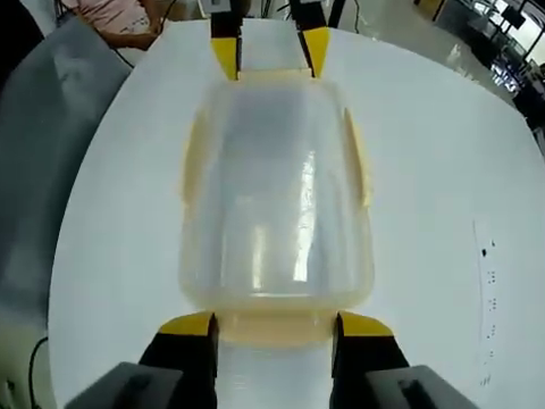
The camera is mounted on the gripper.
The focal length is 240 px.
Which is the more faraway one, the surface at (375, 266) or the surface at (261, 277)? the surface at (375, 266)
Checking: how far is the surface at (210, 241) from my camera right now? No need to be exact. 20 centimeters
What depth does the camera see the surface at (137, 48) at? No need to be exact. 58 centimeters
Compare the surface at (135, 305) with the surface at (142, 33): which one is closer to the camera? the surface at (135, 305)
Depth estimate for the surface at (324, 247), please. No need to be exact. 20 centimeters
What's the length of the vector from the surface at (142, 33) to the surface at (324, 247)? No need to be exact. 89 centimeters
